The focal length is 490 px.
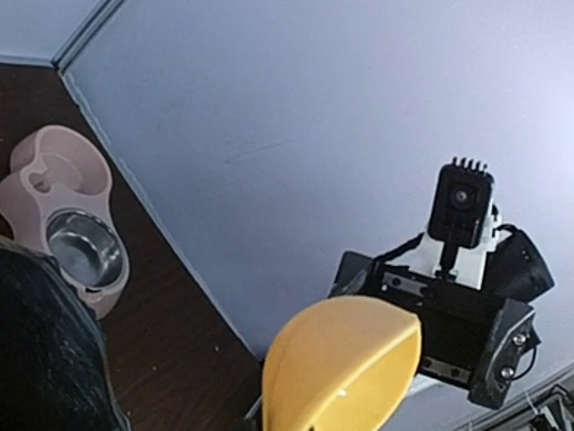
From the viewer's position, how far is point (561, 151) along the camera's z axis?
2.188 feet

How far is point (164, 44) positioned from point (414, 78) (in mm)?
441

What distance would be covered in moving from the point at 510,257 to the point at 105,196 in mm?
536

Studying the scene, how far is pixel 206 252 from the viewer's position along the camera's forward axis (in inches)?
34.22

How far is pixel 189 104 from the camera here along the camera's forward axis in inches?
32.73

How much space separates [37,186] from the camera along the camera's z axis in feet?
1.94

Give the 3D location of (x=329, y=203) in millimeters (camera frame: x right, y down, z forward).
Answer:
(68, -19, 791)

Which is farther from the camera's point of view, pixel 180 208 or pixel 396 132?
pixel 180 208

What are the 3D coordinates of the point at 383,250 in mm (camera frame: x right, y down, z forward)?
(154, 57, 778)

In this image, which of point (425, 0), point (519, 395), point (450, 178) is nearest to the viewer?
point (450, 178)

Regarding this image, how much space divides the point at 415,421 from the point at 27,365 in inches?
29.26

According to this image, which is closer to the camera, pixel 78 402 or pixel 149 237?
pixel 78 402

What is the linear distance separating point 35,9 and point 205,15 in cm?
29.7

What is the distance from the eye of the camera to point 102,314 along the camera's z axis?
59.0 cm

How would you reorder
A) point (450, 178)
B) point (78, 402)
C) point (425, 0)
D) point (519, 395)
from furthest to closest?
point (519, 395) > point (425, 0) > point (450, 178) > point (78, 402)

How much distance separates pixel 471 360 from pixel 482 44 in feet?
1.80

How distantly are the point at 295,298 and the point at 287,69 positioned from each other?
384mm

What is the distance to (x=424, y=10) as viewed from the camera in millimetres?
691

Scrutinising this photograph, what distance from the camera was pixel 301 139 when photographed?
787 millimetres

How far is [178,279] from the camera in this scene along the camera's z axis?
2.567 ft

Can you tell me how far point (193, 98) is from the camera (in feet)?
2.71

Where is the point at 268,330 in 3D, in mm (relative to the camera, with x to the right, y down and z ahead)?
(-33, 206, 861)

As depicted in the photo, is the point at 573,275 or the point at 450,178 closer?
the point at 450,178
